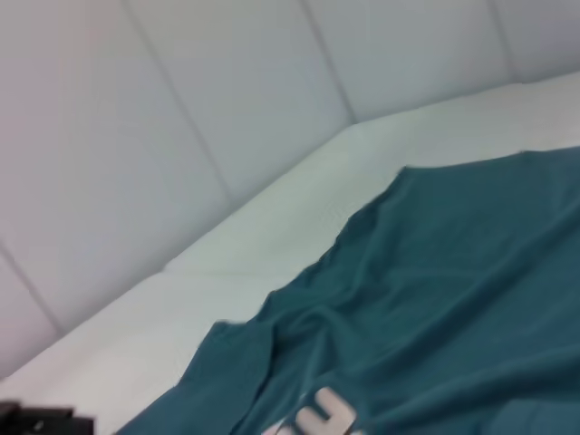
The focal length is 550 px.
From the camera's viewpoint, the farther of the spot at 187,256 and the spot at 258,362 is the spot at 187,256.
From the camera's viewpoint, the farther of the spot at 213,14 and the spot at 282,407 is the spot at 213,14.
From the camera's viewpoint, the farther of the spot at 210,141 and the spot at 313,121 is the spot at 313,121.
The distance from the camera to the spot at 479,198 is 62.7cm.
As the crow flies, the spot at 258,362 to the spot at 210,141 is 62.6cm.
